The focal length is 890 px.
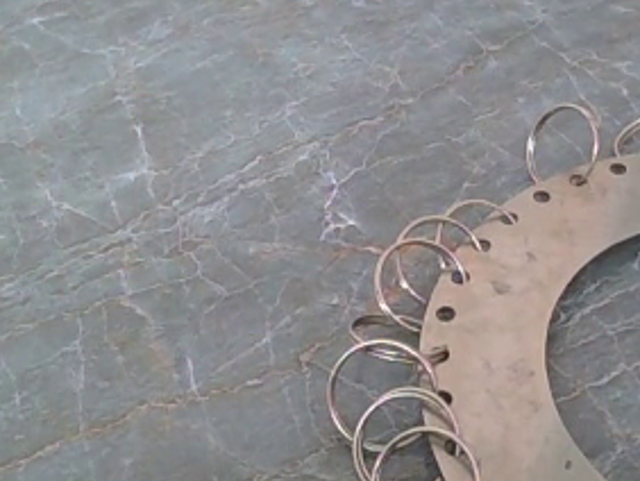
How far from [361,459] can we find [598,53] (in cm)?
15.7

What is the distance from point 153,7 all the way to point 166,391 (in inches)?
6.44

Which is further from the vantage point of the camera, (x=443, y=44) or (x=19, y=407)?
(x=443, y=44)

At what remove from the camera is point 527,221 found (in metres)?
0.220

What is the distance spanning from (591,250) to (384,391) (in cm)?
6.4

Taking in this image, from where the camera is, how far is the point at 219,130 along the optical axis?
265 mm

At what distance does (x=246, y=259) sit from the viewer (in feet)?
0.742

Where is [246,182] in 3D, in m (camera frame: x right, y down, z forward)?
(-0.020, -0.015, 0.247)

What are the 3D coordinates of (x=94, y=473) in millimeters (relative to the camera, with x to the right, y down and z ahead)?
(-47, 49, 187)

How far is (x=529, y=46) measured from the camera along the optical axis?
0.277m

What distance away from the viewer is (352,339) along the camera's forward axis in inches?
8.04

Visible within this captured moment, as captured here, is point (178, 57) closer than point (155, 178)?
No

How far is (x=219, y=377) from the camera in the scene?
0.659 feet

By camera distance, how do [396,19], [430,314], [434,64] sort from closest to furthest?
[430,314]
[434,64]
[396,19]

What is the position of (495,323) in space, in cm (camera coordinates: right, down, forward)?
(4.0, 1.9, 19.7)

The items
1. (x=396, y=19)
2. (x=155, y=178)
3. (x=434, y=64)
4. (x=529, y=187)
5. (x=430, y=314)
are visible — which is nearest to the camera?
(x=430, y=314)

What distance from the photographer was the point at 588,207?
0.223 meters

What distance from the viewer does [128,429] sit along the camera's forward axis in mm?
194

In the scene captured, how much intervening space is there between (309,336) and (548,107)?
0.339 feet

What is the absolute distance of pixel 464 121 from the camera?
10.04 inches

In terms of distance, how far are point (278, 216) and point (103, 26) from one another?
4.61 inches

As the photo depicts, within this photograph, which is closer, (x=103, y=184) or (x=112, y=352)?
(x=112, y=352)
